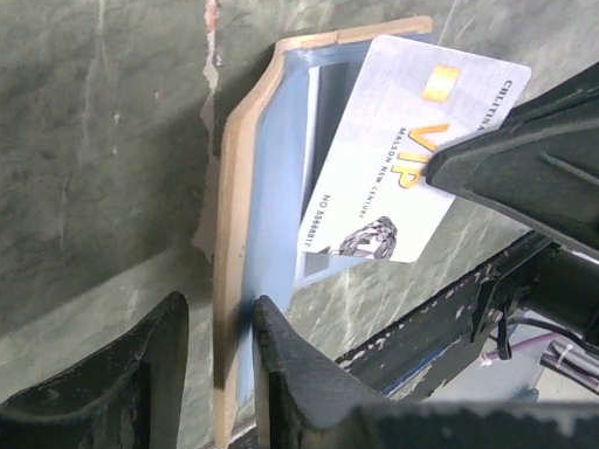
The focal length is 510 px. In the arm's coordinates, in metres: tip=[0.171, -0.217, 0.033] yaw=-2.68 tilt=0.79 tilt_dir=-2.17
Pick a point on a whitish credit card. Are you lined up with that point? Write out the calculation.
Whitish credit card: at (435, 92)
Going straight down, the gripper lands at: (162, 259)
Error right in the image ≈ 0.080 m
Error up in the image ≈ 0.051 m
Image right, in the arm's axes = (cos(yaw), sin(yaw)) = (cos(-2.68), sin(-2.68)) = (-0.895, -0.445)
Image up, in the arm's axes = (-sin(yaw), cos(yaw)) = (0.445, -0.895)
Move = error right × image right + error up × image up = 0.080 × (-0.895, -0.445) + 0.051 × (0.445, -0.895) = (-0.049, -0.081) m
Goal = tip + move = (0.171, -0.217) + (-0.049, -0.081) = (0.122, -0.298) m
Length of the move = √((-0.049)² + (-0.081)²) = 0.095 m
Lined up (within 0.02 m)? 0.095 ≥ 0.02, so no
